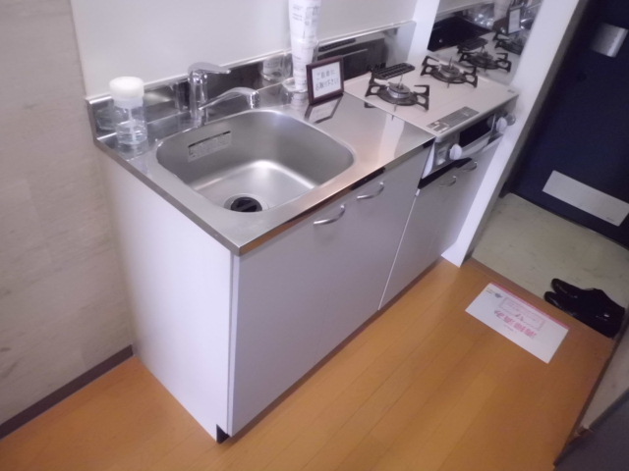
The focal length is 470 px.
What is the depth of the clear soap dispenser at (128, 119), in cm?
105.8
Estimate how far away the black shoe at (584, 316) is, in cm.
208.6
